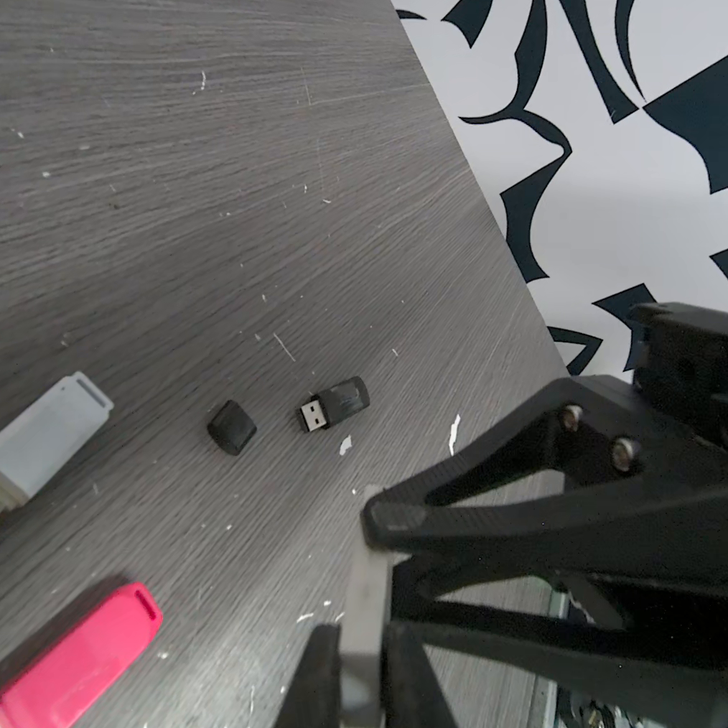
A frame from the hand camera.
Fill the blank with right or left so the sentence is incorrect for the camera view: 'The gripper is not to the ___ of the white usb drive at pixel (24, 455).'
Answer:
right
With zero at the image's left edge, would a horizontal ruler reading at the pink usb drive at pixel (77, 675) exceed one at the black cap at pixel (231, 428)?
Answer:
no
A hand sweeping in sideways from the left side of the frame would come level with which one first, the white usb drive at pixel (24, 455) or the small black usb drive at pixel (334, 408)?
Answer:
the white usb drive
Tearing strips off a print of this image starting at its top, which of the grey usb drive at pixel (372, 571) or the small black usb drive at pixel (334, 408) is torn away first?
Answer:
the small black usb drive
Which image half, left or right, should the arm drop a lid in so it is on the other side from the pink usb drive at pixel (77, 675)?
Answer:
right
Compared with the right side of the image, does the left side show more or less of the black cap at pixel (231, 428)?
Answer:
more
